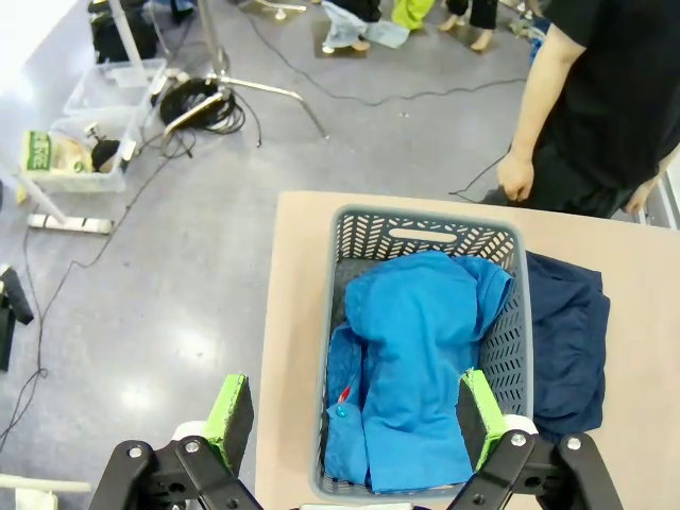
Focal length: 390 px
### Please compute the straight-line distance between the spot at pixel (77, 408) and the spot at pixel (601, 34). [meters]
Estimated: 1.832m.

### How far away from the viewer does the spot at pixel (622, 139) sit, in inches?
It's about 22.4in away.

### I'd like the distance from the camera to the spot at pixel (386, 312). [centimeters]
That's 40.8cm.

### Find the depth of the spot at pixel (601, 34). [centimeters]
I'd say 45.9cm.

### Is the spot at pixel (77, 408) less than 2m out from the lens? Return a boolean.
True

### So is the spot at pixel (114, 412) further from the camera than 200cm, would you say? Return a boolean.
False

